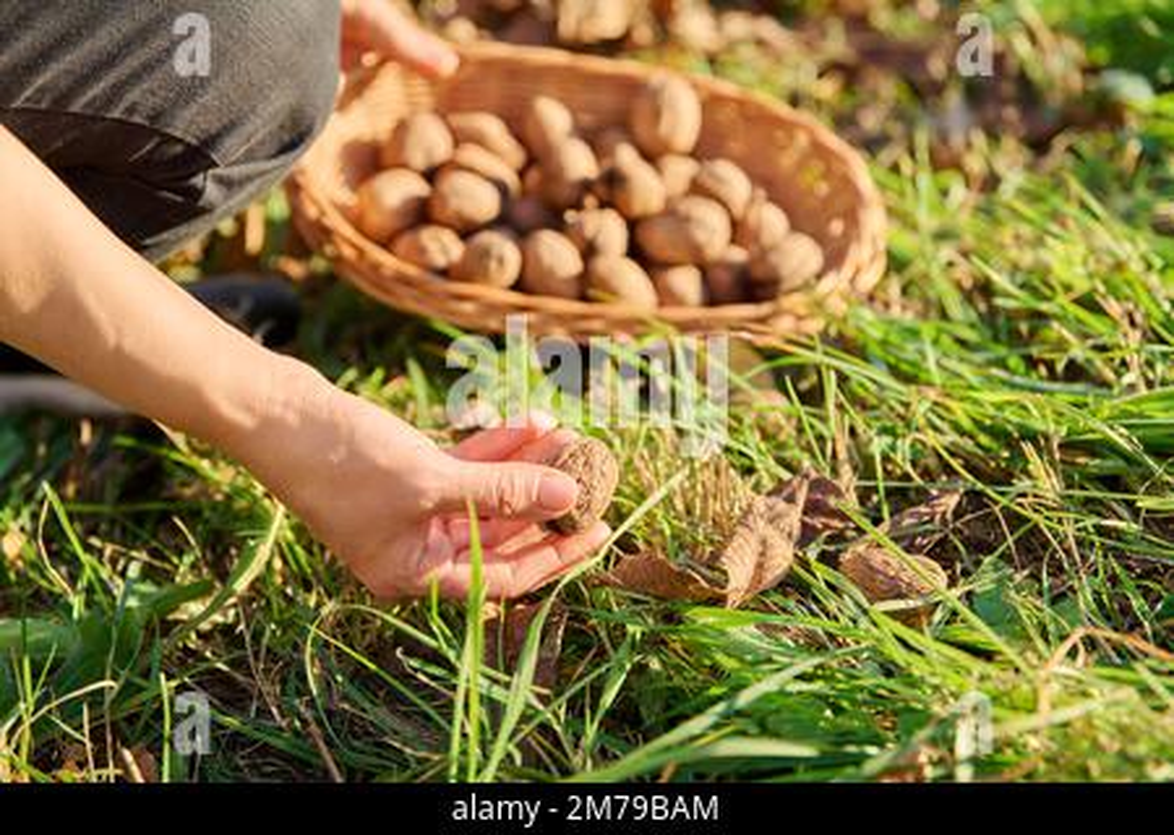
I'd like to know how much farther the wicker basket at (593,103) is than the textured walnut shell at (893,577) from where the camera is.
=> 360 millimetres
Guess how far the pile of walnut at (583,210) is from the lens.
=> 1347 millimetres
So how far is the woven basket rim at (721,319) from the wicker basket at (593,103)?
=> 218 millimetres
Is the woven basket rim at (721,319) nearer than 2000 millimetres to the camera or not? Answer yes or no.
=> yes
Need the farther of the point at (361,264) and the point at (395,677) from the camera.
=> the point at (361,264)
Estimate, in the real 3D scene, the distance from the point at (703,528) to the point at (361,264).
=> 268 millimetres
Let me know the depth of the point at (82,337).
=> 980 millimetres
